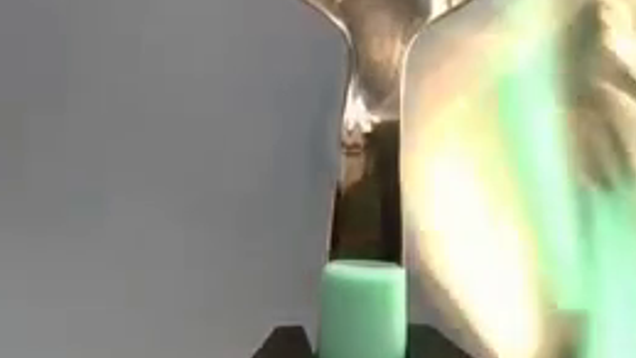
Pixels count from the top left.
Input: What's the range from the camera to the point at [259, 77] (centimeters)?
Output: It's roughly 24.9 cm from the lens.
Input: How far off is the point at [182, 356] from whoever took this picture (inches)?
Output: The depth is 9.9 in.
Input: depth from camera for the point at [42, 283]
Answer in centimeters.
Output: I'd say 23.6 cm.
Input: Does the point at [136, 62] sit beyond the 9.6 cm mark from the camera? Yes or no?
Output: Yes
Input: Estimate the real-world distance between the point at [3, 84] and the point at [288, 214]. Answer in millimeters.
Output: It's about 93 mm.
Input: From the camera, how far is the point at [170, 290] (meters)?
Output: The depth is 0.248 m.
